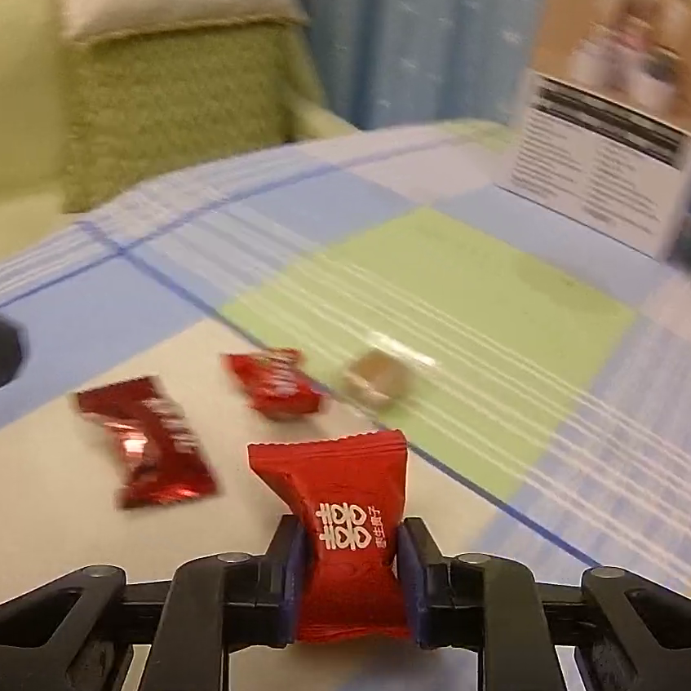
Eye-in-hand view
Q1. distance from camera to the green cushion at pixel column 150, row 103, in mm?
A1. ~905 mm.

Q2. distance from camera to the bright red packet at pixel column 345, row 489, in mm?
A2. ~146 mm.

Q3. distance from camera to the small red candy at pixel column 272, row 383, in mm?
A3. ~210 mm.

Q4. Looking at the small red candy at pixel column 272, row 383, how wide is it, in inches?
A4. ~0.8 in.

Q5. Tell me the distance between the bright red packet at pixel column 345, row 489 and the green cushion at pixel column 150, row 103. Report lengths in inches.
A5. ~38.0 in.

